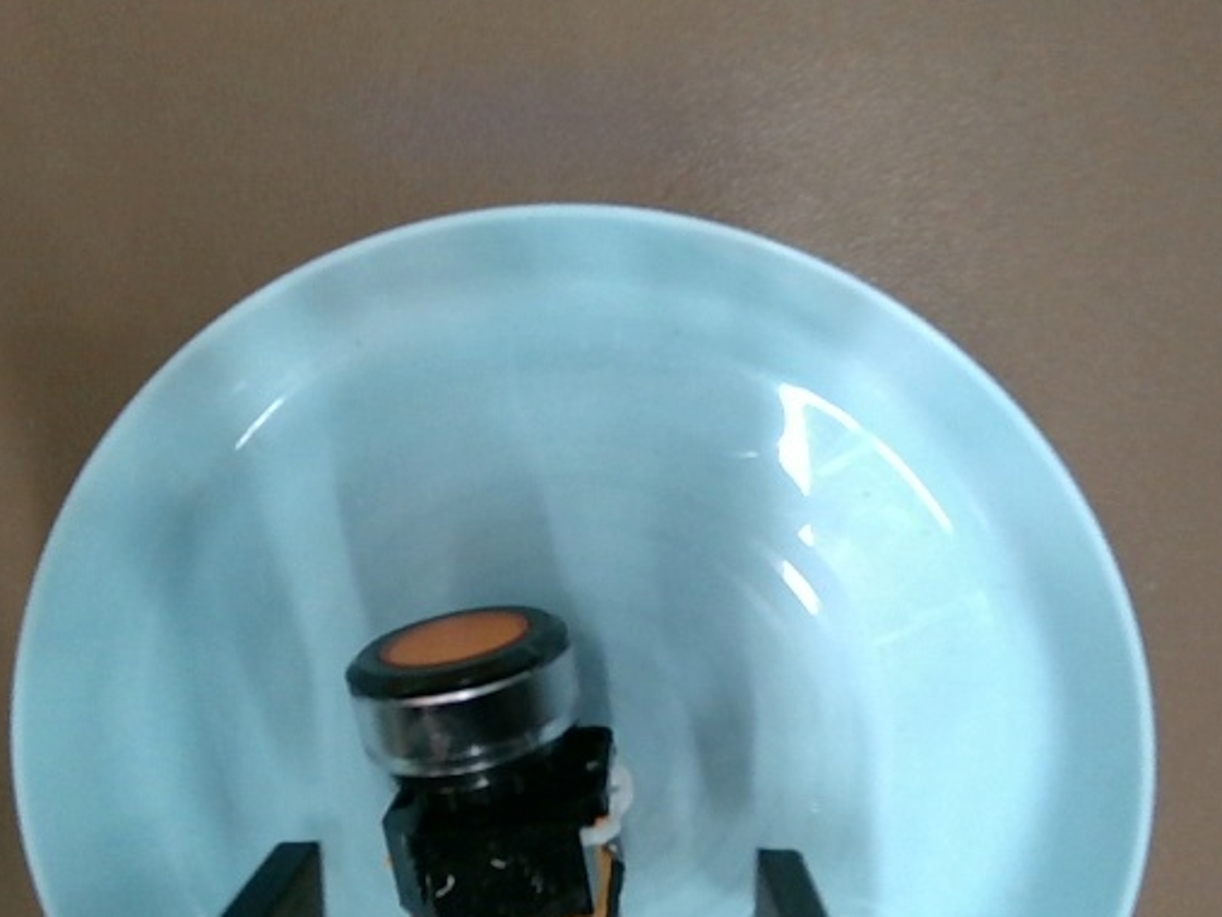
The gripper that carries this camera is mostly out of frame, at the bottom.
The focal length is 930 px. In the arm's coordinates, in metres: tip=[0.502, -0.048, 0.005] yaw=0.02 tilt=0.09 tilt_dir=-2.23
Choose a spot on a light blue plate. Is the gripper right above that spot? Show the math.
Light blue plate: pixel (833, 581)
Going straight down, the gripper lands at: (545, 886)
Gap right in the picture ~ 0.049 m
Gap up in the picture ~ 0.054 m
Picture right, in the arm's axes = (cos(yaw), sin(yaw)) = (cos(0.02), sin(0.02)) = (1.000, 0.020)
Picture up, in the arm's axes = (-sin(yaw), cos(yaw)) = (-0.020, 1.000)
Move = gap right * picture right + gap up * picture up = 0.049 * (1.000, 0.020) + 0.054 * (-0.020, 1.000) = (0.048, 0.055) m
New position = tip + move = (0.502, -0.048) + (0.048, 0.055) = (0.550, 0.007) m
Distance to move = sqrt(0.048**2 + 0.055**2) = 0.073 m
Lined up (within 0.02 m)? 0.073 >= 0.02, so no
